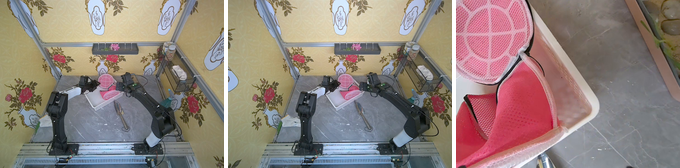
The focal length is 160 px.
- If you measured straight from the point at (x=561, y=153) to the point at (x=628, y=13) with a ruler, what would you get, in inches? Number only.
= 11.4
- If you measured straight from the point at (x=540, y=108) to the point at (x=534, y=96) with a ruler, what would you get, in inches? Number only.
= 0.7
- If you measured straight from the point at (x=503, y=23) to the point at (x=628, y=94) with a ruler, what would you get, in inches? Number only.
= 10.2
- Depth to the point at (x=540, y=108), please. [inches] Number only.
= 7.6
